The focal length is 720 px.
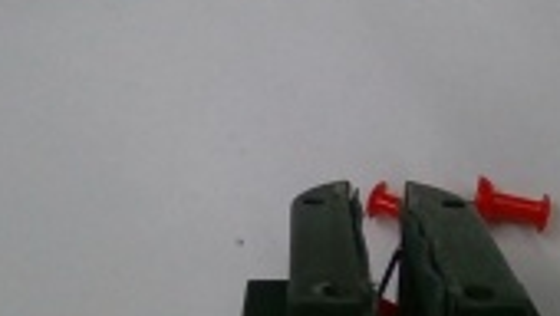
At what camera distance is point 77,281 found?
14.5 cm

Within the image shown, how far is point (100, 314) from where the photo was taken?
141 millimetres

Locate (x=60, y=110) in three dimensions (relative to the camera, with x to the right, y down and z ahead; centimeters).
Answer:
(-4.9, -1.1, 16.5)

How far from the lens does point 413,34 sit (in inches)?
5.95

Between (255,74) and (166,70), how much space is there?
0.02 metres

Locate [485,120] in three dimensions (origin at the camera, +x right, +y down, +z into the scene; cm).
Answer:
(4.0, -0.7, 13.9)

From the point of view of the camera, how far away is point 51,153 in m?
0.16

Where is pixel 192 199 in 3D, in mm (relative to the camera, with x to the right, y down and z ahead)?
(-18, 9, 147)

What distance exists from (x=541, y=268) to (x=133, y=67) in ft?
0.32

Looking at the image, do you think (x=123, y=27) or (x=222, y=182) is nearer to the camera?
(x=222, y=182)

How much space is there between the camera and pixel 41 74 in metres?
0.17

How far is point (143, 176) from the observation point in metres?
0.15

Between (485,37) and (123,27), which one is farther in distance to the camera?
(123,27)

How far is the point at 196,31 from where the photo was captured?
0.542ft

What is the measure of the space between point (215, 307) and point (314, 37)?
0.06 meters

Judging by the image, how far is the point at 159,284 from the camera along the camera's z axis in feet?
0.46

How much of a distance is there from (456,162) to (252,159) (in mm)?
41

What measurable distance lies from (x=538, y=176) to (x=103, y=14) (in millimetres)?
106

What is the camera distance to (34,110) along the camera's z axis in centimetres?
16.6
